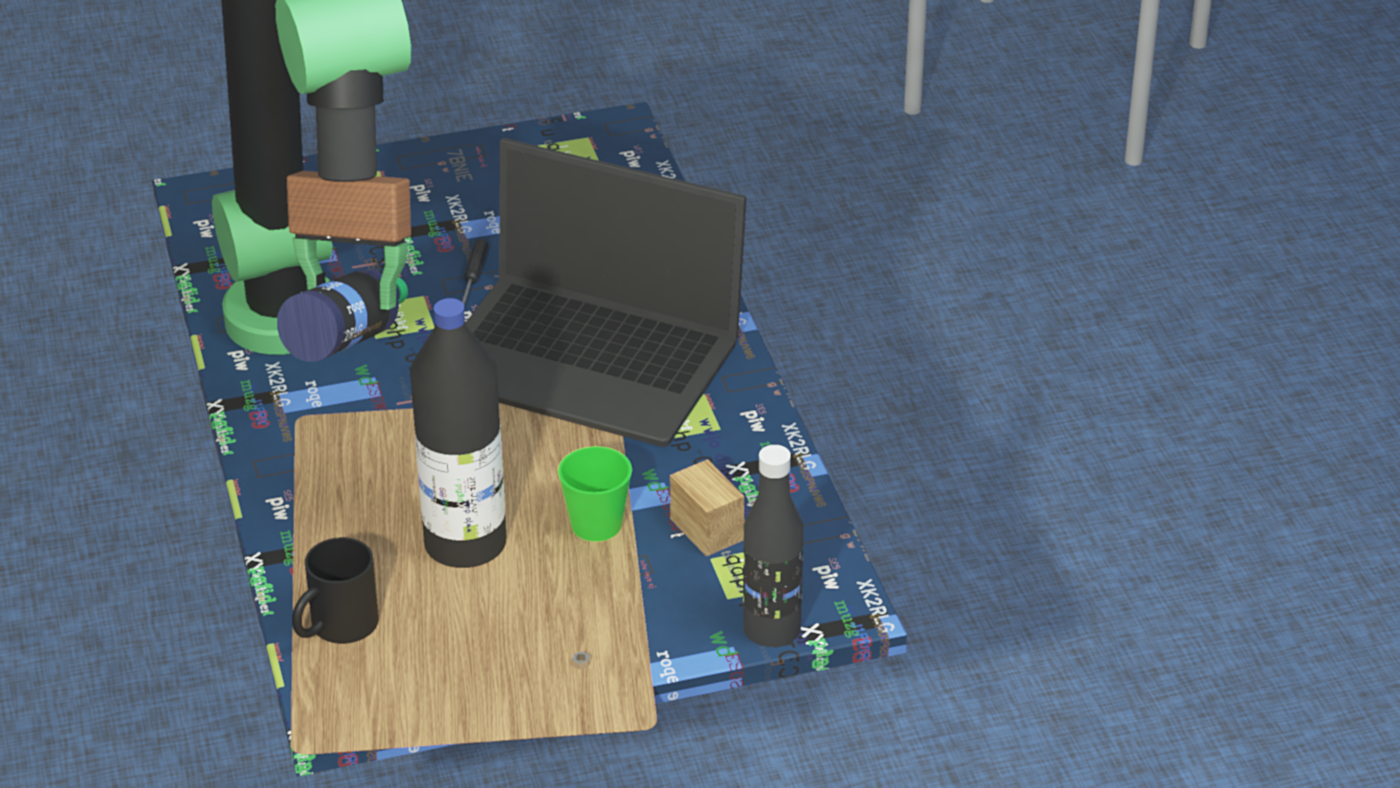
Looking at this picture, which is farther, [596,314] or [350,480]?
[596,314]

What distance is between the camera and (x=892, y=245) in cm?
466.1

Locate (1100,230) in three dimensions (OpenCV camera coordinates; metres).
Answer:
(0.628, -0.257, 4.691)

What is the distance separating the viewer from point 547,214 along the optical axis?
344.3 cm

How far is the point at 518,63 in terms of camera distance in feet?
16.634

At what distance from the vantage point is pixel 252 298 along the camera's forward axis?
341.7cm

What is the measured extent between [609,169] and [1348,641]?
1271 mm

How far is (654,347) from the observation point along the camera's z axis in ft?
11.193

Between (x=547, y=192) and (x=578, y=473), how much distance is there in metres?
0.403

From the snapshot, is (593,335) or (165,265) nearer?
(593,335)

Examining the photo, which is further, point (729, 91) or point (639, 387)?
point (729, 91)

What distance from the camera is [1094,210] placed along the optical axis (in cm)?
473.3

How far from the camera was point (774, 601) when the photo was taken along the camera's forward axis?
300.8 cm

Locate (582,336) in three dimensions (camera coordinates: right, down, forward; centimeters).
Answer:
(-13.5, -6.6, 342.8)

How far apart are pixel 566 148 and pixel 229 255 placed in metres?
0.543

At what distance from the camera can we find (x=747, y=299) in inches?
179.31

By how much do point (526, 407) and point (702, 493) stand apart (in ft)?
0.964

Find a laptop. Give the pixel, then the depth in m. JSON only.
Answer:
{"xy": [610, 292], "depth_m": 3.462}
